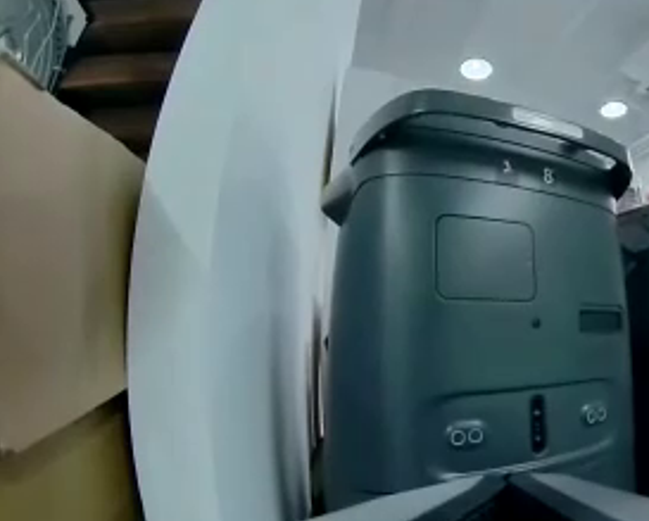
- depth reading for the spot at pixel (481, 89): 5.476 metres
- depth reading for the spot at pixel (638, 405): 0.625 metres
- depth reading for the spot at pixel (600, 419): 0.420 metres
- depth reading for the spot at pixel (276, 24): 0.535 metres
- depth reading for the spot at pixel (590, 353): 0.445 metres
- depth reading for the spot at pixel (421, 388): 0.450 metres
